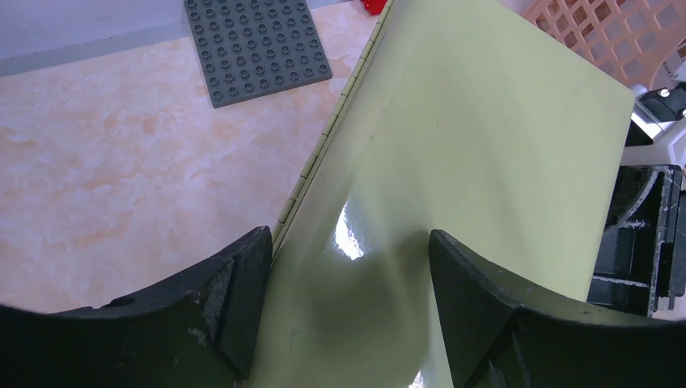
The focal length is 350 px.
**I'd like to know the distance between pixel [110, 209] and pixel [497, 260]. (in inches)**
Roughly 13.3 in

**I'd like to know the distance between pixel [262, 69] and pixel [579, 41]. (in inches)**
Roughly 12.9 in

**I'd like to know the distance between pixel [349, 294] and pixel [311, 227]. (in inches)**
Roughly 1.2 in

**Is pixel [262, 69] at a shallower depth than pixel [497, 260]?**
No

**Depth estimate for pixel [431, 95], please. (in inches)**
Roughly 6.2 in

